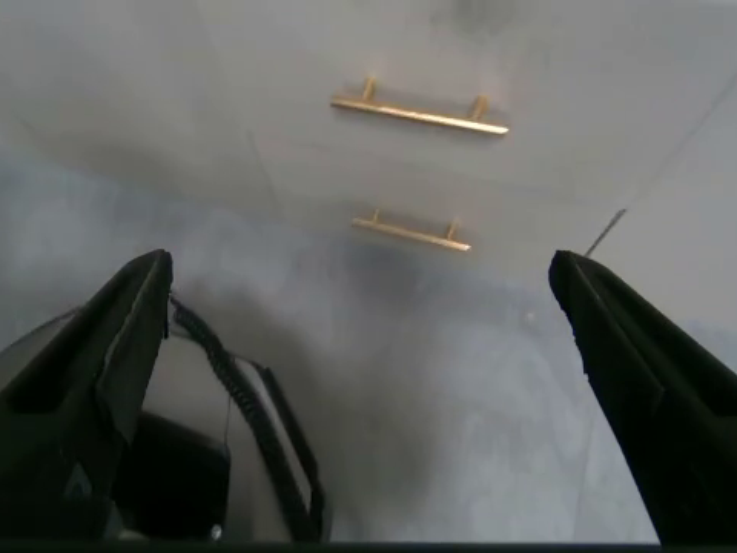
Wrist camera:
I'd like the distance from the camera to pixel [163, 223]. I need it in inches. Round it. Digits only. 34
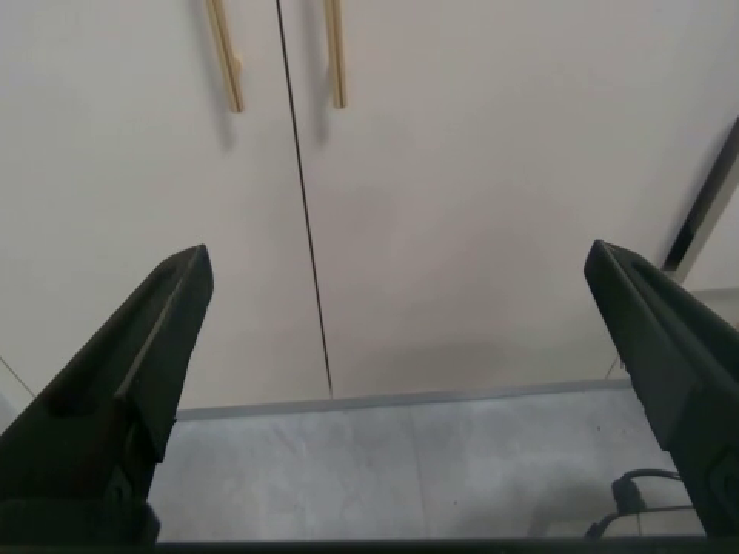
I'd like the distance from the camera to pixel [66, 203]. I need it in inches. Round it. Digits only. 19
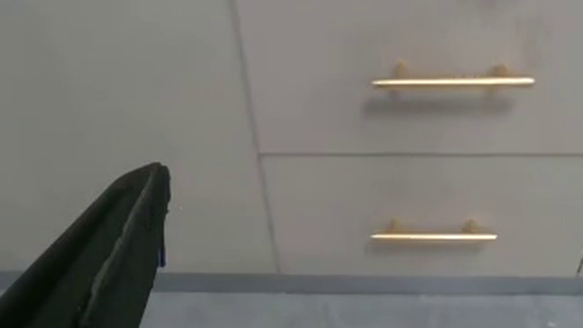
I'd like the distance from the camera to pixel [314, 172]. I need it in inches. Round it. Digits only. 28
